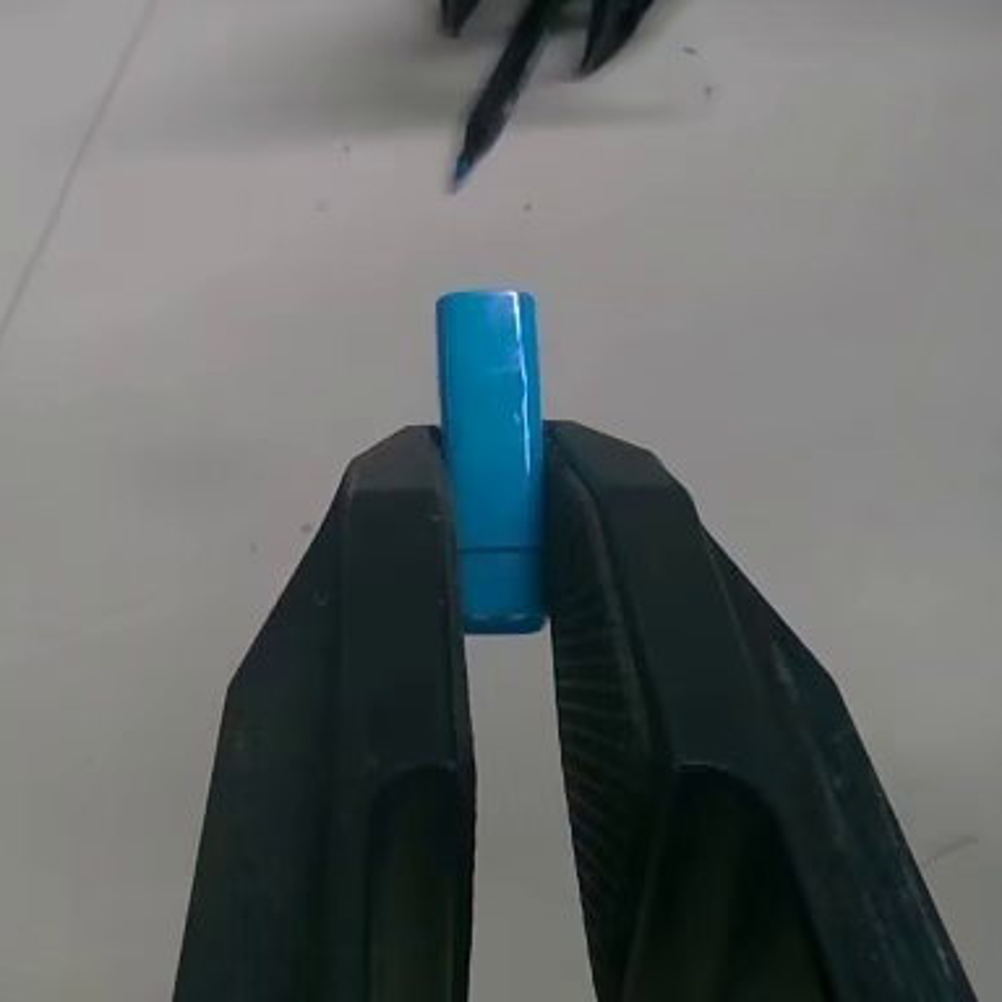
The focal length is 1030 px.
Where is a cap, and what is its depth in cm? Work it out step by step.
Location: (489, 434)
Opposite edges: (485, 289), (503, 633)
Span in pixels = sqrt((503 - 485)**2 + (633 - 289)**2) = 344 px
Physical span ~ 3.2 cm
Depth = focal length * physical span / span in pixels = 1030 * 3.2 / 344 = 9.6 cm
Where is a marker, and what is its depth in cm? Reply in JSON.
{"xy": [510, 61], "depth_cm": 33.1}
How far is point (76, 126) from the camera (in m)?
0.385
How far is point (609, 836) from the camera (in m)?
0.068
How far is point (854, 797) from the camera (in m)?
0.060
